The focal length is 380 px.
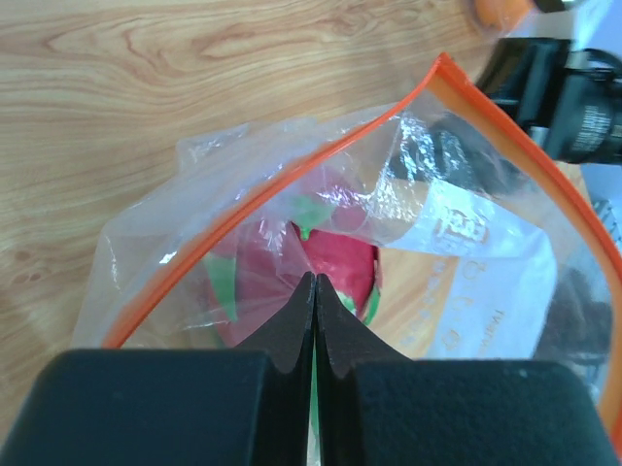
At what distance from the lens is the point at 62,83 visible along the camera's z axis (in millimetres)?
195

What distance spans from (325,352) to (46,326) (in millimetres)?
166

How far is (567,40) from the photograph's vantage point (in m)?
0.228

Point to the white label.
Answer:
[467,251]

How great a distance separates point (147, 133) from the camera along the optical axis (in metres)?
0.217

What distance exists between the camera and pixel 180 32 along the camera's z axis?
236 millimetres

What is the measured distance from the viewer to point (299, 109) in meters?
0.284

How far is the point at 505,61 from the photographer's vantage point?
0.245 meters

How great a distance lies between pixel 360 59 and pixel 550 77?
0.502 ft

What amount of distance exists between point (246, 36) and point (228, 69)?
32mm

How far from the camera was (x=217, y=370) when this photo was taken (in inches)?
1.28

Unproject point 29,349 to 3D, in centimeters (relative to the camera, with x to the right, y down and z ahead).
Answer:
(-13.4, 5.3, 17.4)

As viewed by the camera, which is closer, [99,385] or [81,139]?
[99,385]

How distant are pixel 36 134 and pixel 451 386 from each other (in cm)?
22.4

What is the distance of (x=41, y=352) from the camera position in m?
0.177

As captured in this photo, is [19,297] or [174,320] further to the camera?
[174,320]

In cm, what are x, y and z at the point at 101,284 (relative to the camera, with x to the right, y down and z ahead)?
(-11.1, 2.5, 19.3)

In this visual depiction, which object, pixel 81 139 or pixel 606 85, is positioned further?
pixel 606 85
